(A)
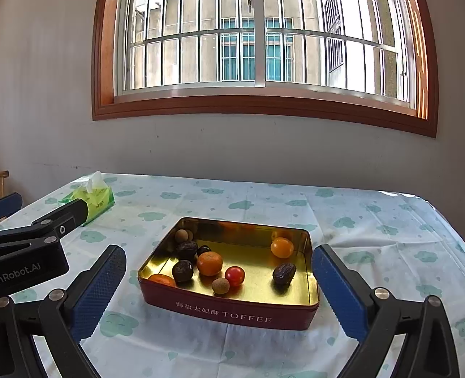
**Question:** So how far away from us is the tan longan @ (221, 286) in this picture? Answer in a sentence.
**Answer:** From where the picture was taken, the tan longan @ (221, 286) is about 11.4 in away.

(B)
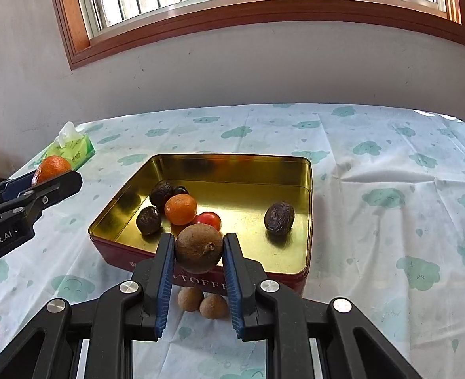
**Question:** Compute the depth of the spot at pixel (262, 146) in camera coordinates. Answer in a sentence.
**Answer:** The z-distance from the camera to the spot at pixel (262, 146) is 17.6 in.

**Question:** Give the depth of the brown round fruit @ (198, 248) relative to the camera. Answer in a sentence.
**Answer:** From the viewpoint of this photo, the brown round fruit @ (198, 248) is 4.2 in away.

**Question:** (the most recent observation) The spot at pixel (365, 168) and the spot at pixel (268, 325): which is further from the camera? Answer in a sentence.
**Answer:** Between the spot at pixel (365, 168) and the spot at pixel (268, 325), the one lying at greater depth is the spot at pixel (365, 168).

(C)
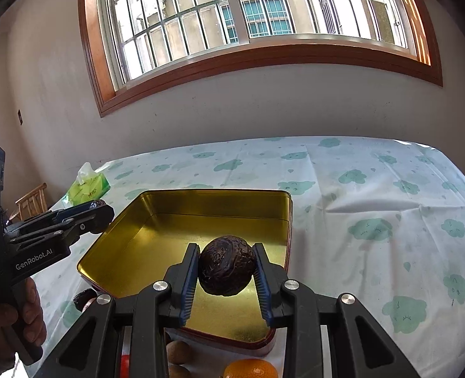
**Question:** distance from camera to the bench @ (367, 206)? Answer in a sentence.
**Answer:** Looking through the camera, the bench @ (367, 206) is about 9.3 in away.

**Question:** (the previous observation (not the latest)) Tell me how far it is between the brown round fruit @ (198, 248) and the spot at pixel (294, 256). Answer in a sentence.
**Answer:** The straight-line distance between the brown round fruit @ (198, 248) and the spot at pixel (294, 256) is 6.7 in.

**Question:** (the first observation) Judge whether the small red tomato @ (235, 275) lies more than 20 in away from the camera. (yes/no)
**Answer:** no

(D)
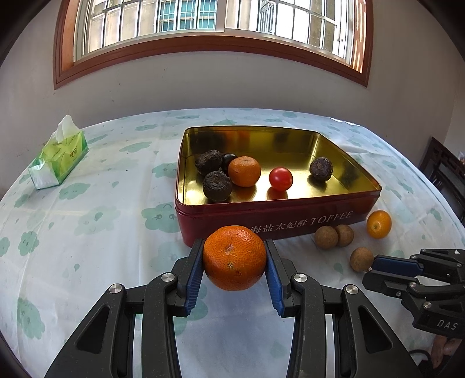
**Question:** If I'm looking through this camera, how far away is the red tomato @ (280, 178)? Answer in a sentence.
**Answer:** The red tomato @ (280, 178) has a depth from the camera of 8.3 in.

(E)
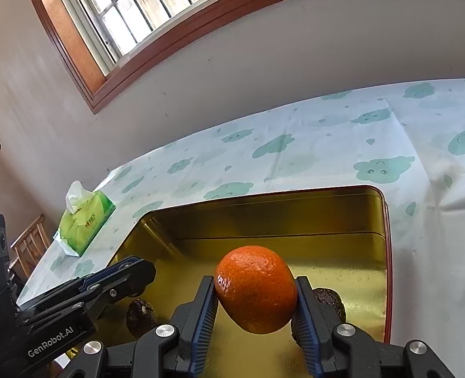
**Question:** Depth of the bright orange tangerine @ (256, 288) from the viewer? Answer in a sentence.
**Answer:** Measured from the camera, the bright orange tangerine @ (256, 288) is 3.6 in away.

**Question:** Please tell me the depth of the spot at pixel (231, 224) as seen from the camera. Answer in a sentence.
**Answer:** The range from the camera to the spot at pixel (231, 224) is 8.8 in.

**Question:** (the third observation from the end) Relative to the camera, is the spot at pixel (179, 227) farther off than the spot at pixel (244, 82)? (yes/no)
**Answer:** no

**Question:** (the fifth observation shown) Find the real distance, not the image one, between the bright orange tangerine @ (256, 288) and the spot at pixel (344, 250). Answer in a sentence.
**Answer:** The bright orange tangerine @ (256, 288) and the spot at pixel (344, 250) are 4.2 in apart.

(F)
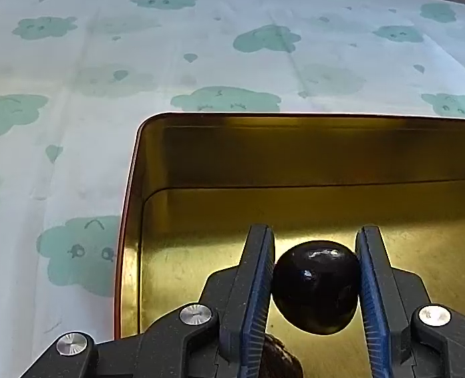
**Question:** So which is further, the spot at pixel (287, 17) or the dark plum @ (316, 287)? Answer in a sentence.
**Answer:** Given the spot at pixel (287, 17) and the dark plum @ (316, 287), the farther one from the lens is the spot at pixel (287, 17).

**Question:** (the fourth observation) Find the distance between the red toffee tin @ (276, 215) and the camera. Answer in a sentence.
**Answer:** Looking through the camera, the red toffee tin @ (276, 215) is about 5.6 in away.

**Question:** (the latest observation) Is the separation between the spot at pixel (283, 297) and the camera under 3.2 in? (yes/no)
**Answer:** no

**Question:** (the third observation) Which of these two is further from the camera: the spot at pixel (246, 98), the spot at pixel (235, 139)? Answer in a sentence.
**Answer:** Seen from the camera, of the spot at pixel (246, 98) and the spot at pixel (235, 139) the further one is the spot at pixel (235, 139).

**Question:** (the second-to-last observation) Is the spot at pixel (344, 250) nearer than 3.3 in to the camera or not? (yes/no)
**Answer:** no

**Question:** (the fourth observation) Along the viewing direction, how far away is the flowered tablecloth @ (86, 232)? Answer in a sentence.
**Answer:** The depth of the flowered tablecloth @ (86, 232) is 5.9 in.

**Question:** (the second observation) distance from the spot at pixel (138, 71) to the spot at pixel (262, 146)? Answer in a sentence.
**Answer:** Taking depth into account, the spot at pixel (138, 71) and the spot at pixel (262, 146) are 23.3 in apart.

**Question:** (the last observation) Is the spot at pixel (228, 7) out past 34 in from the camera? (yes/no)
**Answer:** no

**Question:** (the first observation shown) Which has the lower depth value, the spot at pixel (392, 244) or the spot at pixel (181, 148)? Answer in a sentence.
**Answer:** Measured from the camera, the closer of the spot at pixel (392, 244) and the spot at pixel (181, 148) is the spot at pixel (392, 244).

